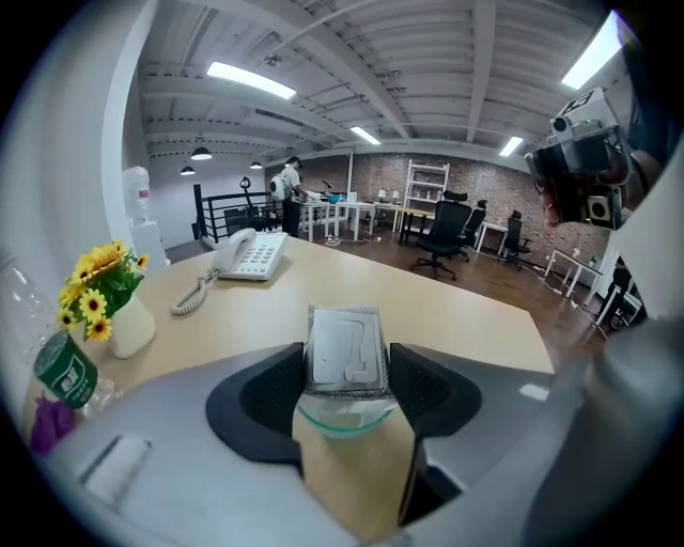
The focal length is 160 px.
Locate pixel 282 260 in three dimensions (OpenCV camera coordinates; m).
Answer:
(-0.194, -0.035, 0.485)

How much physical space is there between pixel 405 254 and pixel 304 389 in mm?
3087

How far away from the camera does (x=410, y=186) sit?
160.16 inches

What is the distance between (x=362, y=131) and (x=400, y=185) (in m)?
1.895

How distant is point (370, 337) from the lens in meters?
0.095

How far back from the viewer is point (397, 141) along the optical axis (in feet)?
12.333

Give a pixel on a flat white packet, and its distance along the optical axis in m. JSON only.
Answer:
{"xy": [344, 349], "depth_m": 0.091}

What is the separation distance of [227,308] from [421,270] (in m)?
2.482

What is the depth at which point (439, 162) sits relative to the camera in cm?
361.4

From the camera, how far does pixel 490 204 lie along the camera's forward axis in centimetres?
327.6

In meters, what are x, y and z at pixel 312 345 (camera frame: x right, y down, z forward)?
(-0.019, 0.045, 0.091)

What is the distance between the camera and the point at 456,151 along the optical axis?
3.230 meters

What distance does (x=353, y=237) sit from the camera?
3681 millimetres

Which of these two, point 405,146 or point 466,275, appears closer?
point 466,275

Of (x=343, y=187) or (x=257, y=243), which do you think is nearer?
(x=257, y=243)

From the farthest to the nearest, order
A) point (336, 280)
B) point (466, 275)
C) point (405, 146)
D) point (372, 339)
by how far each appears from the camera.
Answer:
point (405, 146) → point (466, 275) → point (336, 280) → point (372, 339)

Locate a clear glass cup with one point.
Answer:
[348, 418]

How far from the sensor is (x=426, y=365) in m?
0.059

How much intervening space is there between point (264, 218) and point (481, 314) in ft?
9.485
